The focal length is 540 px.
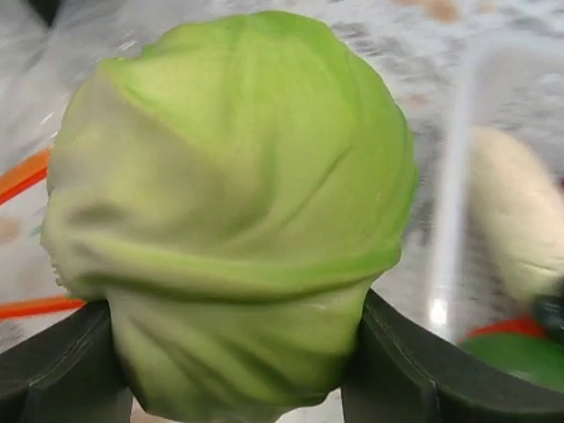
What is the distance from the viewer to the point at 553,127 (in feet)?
1.199

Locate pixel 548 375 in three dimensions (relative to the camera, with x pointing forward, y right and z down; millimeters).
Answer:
(281, 135, 84)

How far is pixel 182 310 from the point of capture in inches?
4.05

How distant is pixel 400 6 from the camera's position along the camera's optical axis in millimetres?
465

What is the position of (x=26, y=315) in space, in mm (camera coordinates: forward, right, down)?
(310, -152, 62)

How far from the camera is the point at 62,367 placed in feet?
0.264

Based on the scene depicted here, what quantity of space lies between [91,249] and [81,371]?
0.99 inches

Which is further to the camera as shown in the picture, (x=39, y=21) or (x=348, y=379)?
(x=39, y=21)

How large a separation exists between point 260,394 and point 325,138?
53 millimetres

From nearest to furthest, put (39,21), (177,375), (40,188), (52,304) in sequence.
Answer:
(177,375) → (52,304) → (40,188) → (39,21)

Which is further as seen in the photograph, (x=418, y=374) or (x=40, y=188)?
(x=40, y=188)

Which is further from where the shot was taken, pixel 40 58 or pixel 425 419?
pixel 40 58

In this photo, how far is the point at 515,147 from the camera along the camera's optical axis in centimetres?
34.1

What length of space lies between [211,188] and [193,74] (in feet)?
0.083

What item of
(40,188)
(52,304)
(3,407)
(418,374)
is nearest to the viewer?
(3,407)

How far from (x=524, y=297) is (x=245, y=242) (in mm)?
260

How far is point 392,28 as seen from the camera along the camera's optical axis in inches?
17.86

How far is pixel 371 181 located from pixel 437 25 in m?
0.399

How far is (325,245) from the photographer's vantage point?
107 mm

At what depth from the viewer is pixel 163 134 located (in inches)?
3.93

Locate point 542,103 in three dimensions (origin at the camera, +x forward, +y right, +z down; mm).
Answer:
(351, 165, -68)

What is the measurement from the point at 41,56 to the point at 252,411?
355 mm

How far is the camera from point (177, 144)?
99mm
